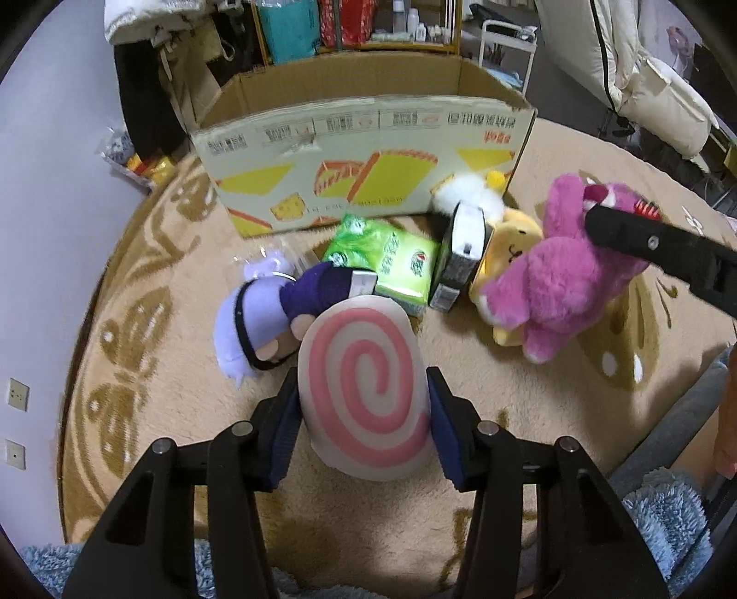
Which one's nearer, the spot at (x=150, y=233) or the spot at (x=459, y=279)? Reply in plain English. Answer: the spot at (x=459, y=279)
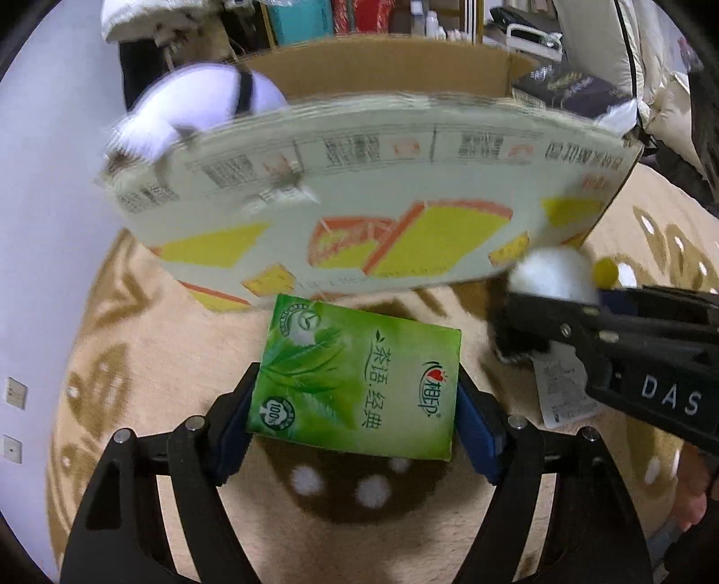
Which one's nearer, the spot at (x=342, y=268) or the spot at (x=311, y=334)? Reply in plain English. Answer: the spot at (x=311, y=334)
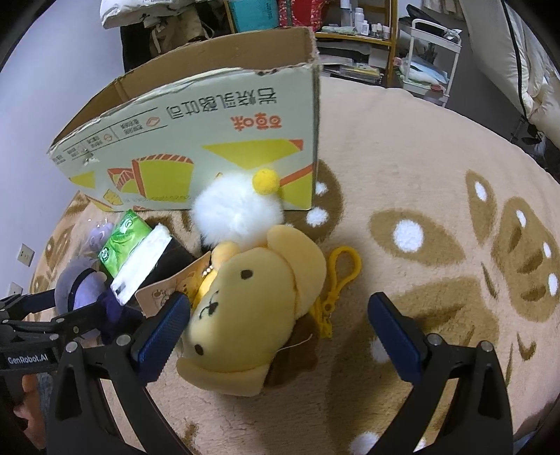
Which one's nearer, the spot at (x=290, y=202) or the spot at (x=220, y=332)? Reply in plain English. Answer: the spot at (x=220, y=332)
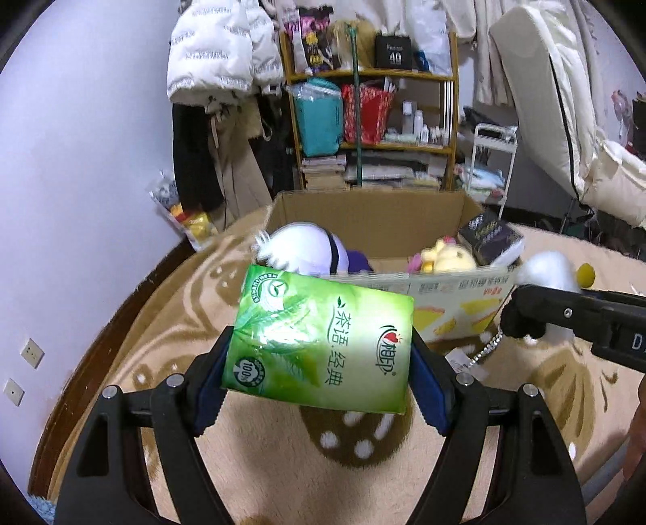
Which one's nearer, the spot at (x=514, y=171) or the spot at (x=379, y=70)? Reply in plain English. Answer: the spot at (x=379, y=70)
